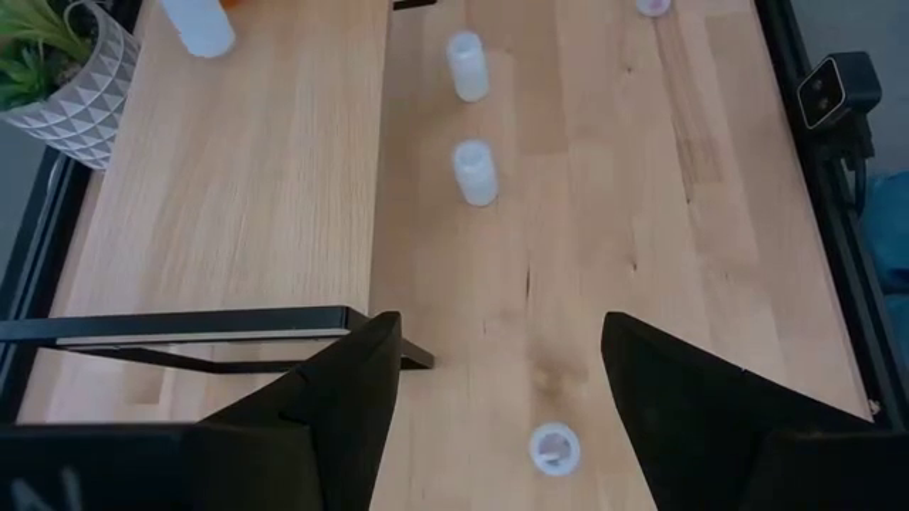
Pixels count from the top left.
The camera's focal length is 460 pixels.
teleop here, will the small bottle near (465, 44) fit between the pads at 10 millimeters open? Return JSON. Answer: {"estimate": false}
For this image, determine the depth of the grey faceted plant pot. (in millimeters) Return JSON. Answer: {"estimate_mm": 396}
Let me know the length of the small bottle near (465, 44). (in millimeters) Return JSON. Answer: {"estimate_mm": 64}
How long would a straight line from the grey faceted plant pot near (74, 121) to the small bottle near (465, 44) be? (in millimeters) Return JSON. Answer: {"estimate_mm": 347}
